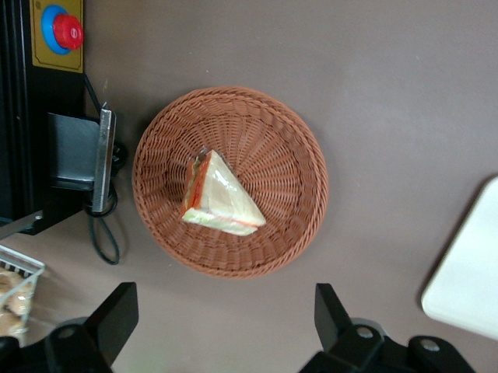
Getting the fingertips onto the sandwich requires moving 2.5 cm left, 0.1 cm up and 24.5 cm forward.
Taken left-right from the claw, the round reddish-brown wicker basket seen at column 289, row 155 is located 7.2 cm right.
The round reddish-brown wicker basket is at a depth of 46.1 cm.
